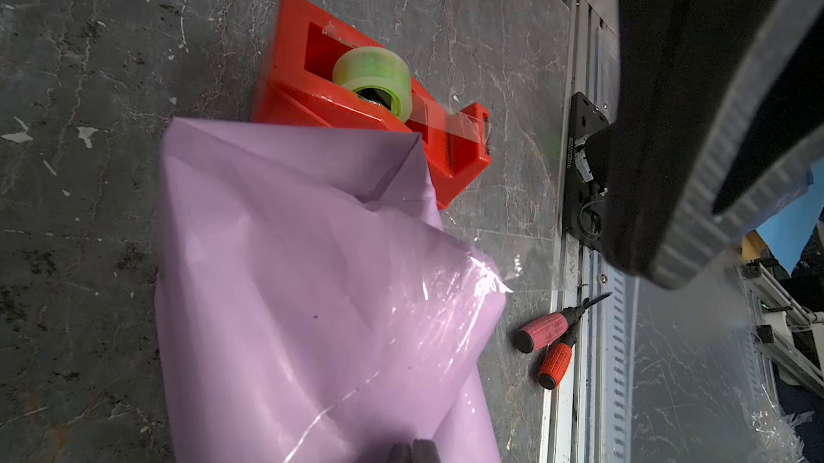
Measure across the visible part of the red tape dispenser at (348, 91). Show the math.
Real size ≈ 14.6 cm
Edge pixels: (268, 54), (491, 159)
Size in pixels = √((491 − 268)² + (159 − 54)²) = 246 px
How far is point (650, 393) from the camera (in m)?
0.405
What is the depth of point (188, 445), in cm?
8.1
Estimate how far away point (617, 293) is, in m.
0.420
